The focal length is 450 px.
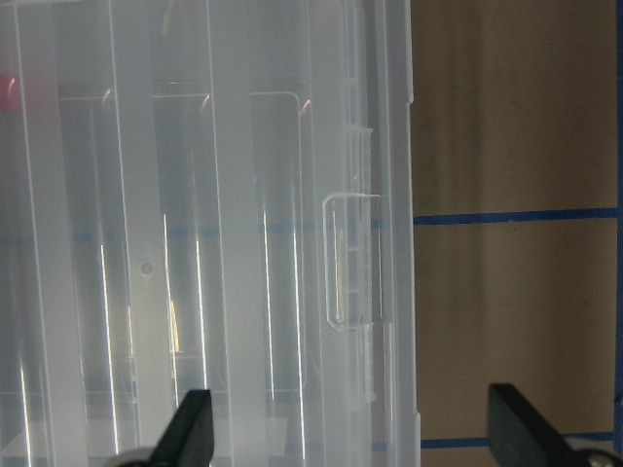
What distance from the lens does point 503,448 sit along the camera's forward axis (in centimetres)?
13.3

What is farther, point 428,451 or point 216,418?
point 428,451

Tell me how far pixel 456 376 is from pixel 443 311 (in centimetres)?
7.1

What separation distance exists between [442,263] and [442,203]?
0.06 metres

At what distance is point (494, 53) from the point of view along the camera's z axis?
449 mm

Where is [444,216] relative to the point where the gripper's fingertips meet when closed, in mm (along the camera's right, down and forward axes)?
(120, -74, 303)

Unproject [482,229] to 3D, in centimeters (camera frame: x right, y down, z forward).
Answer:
(17.0, -0.1, 46.3)

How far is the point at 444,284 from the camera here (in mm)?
468

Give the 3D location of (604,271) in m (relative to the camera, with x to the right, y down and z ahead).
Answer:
(0.298, 0.043, 0.465)

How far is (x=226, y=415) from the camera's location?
422 millimetres

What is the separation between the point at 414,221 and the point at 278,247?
141 mm

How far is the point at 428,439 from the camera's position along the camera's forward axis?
480 millimetres

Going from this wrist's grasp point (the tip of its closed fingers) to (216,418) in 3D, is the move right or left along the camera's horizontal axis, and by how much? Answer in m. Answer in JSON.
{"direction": "left", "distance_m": 0.108}

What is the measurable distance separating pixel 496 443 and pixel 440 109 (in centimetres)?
37.4

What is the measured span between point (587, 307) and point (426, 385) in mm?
186

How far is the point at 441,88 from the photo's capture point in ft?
1.48

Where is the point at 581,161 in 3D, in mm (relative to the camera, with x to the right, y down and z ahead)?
(269, -71, 456)

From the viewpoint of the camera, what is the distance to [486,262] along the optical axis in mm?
466

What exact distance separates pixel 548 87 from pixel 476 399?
1.086 ft

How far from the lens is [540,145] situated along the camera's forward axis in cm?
45.6

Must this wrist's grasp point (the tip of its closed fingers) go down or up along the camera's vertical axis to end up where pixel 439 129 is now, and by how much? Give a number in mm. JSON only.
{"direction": "up", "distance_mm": 162}

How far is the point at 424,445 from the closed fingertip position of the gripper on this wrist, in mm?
377

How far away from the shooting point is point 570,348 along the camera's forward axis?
471mm
